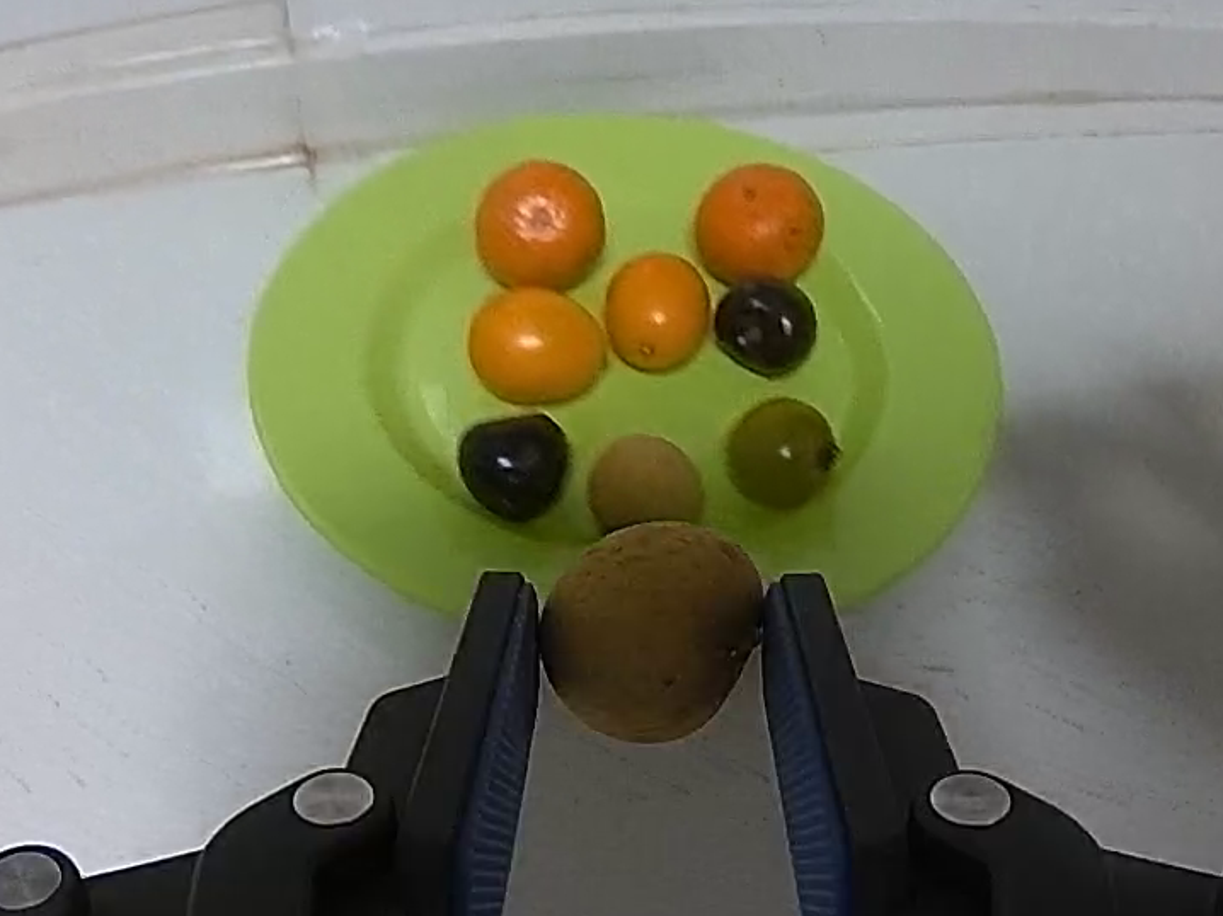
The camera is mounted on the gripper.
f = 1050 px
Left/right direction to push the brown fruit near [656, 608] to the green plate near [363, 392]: left.
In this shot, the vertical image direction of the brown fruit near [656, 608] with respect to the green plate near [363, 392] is down.
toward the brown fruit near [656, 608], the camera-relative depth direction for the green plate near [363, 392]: closer
